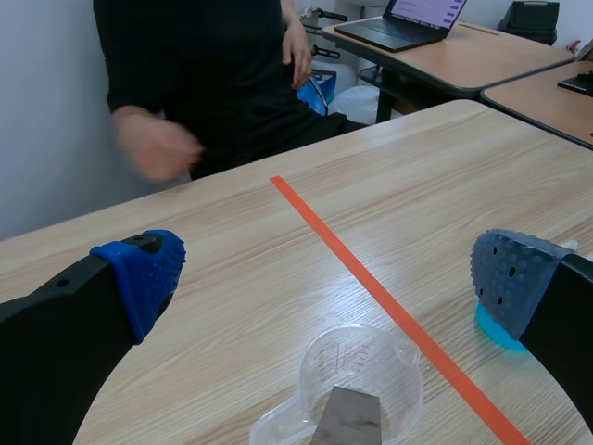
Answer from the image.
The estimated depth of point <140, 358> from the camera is 37.9 centimeters.
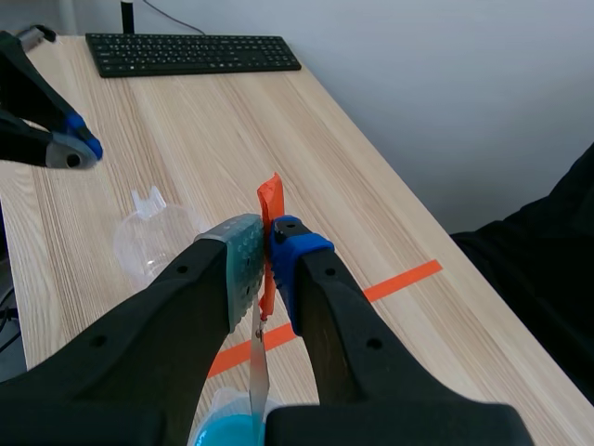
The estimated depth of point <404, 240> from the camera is 58.3 centimeters.
